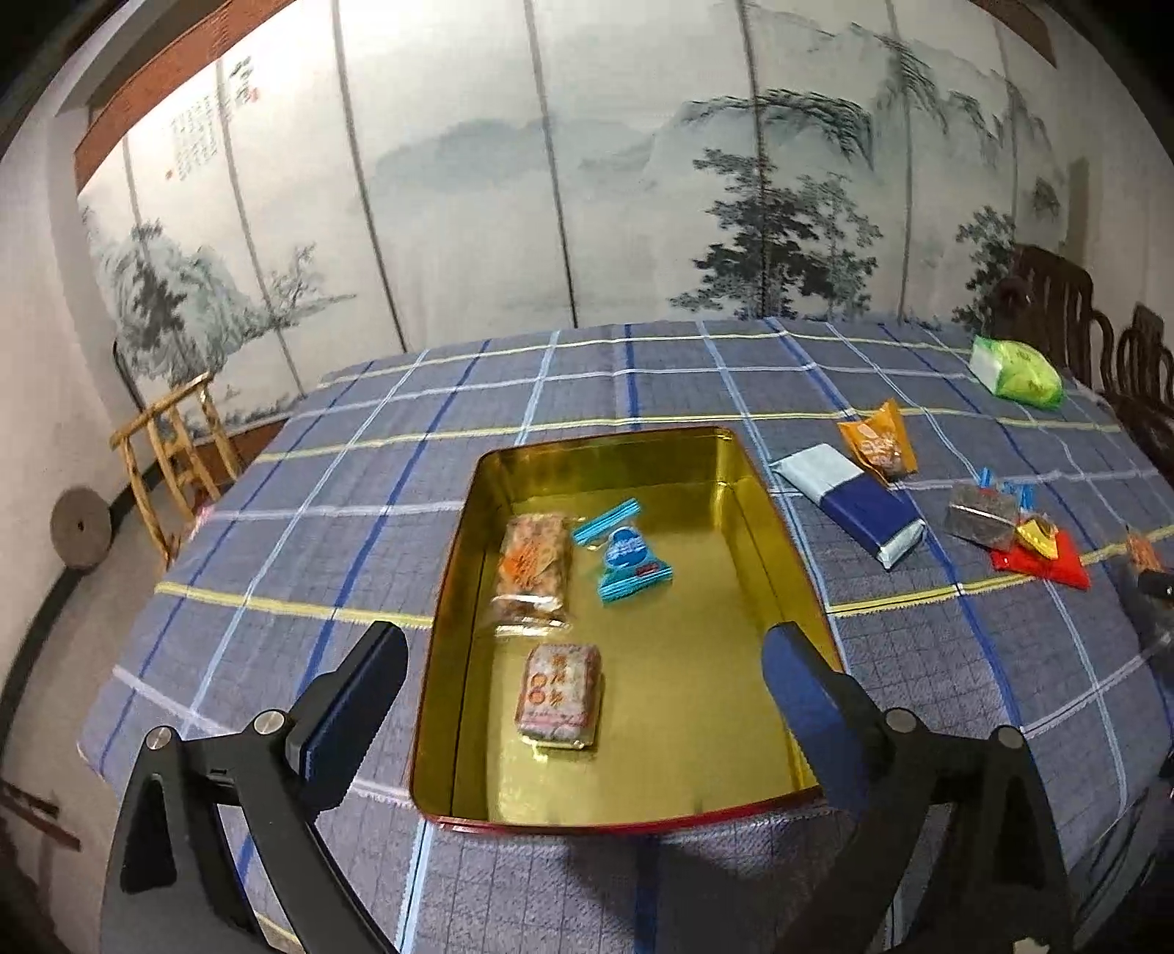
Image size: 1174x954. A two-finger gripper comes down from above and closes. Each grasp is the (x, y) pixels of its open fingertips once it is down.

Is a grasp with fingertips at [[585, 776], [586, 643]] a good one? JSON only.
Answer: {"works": true}

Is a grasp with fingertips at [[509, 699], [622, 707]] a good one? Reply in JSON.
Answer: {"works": true}

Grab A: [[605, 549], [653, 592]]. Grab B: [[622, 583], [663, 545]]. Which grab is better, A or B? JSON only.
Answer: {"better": "A", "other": "finger_hits_object"}

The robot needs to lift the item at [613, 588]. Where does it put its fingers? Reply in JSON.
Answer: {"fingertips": [[600, 539], [668, 601]]}

